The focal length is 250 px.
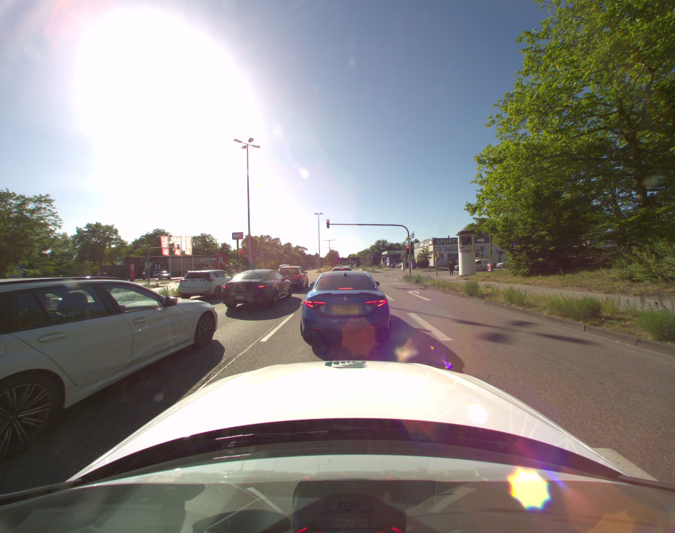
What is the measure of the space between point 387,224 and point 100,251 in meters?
91.3

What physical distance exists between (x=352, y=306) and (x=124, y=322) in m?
3.30

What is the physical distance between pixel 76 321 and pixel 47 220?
30.8m

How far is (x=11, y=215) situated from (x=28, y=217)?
5.92 feet

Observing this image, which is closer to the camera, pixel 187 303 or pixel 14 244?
pixel 187 303

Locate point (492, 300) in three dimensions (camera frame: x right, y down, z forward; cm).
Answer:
(574, 133, 962)

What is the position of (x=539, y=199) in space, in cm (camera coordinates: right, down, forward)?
(1083, -354, 1383)

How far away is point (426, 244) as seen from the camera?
194 ft

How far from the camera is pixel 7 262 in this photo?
19597 millimetres

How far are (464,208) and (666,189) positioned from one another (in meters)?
15.9

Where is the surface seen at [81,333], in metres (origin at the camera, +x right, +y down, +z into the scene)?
(-2.73, 0.71, 2.65)

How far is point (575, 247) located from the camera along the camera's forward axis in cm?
1366

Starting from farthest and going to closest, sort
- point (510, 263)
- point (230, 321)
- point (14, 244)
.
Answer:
point (14, 244), point (510, 263), point (230, 321)

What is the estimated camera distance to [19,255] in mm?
19896

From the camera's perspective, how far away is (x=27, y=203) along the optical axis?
66.6 feet

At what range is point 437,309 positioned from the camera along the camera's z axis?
8.81 m

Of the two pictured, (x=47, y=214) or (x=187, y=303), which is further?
(x=47, y=214)

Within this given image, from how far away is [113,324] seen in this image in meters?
3.03

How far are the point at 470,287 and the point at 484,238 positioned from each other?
50.6m

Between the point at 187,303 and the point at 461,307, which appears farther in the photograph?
the point at 461,307

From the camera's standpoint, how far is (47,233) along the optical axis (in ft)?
70.8

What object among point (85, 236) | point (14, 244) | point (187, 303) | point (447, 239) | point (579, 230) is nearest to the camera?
point (187, 303)

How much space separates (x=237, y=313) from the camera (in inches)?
327
